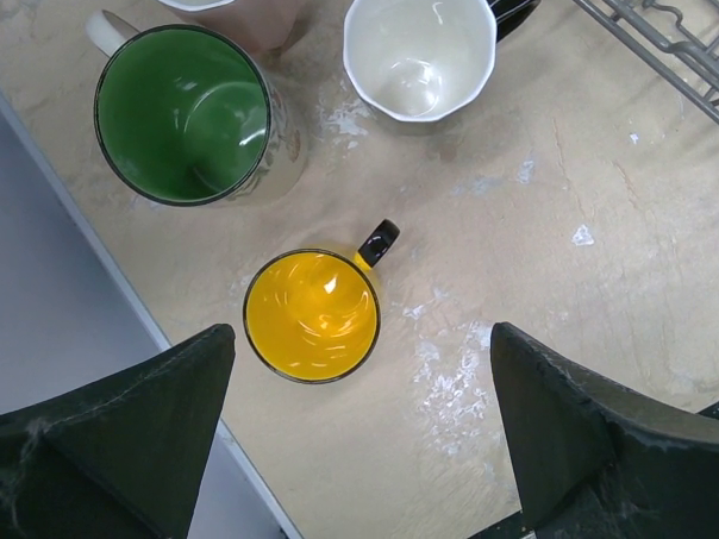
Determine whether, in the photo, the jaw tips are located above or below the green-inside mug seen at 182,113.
below
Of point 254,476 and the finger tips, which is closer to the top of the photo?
the finger tips
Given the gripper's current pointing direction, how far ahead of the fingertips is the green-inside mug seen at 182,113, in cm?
23.5
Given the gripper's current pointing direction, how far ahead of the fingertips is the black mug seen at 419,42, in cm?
25.7
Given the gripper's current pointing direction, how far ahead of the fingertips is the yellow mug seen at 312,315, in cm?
13.8
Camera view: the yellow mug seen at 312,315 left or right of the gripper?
left
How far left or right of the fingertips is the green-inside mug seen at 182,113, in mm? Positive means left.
+145
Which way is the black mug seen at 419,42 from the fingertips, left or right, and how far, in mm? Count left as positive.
-34
